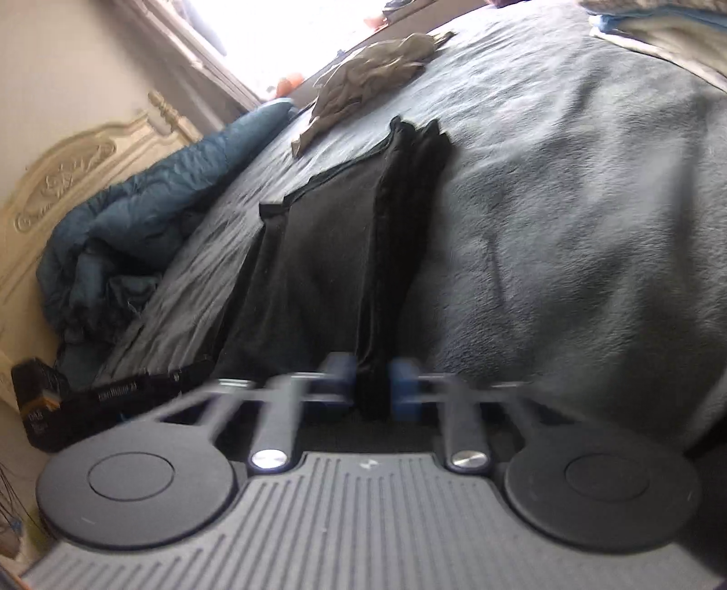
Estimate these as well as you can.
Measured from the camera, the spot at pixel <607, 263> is twelve centimetres away.
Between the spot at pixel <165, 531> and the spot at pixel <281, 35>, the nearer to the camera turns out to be the spot at pixel <165, 531>.
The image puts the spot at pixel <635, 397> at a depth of nine centimetres.
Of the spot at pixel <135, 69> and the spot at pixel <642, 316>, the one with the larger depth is the spot at pixel <135, 69>.
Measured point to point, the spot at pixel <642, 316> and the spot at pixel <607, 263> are three centimetres apart.
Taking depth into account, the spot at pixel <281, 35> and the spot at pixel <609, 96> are two hundred ninety-four centimetres apart.
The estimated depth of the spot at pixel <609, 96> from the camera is eighteen centimetres.
